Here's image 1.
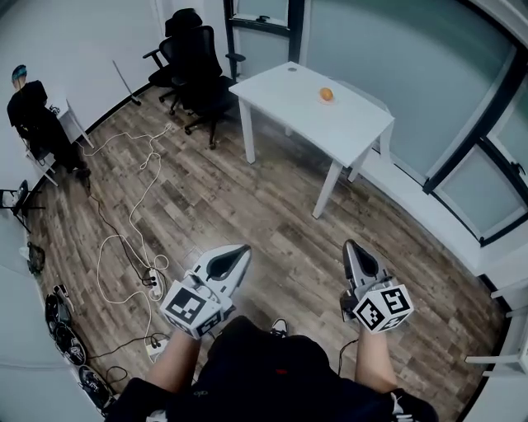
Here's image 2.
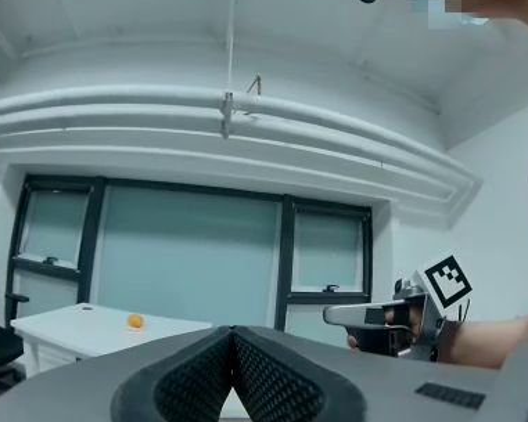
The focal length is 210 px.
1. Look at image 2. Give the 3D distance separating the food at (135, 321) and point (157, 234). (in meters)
0.89 metres
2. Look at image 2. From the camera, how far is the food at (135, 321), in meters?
0.87 metres
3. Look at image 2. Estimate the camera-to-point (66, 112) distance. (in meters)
0.99 metres
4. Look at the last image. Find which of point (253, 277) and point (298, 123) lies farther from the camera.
point (253, 277)
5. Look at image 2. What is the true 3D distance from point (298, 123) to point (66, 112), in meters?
1.63 metres
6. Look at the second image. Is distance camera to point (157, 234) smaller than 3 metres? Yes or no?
yes
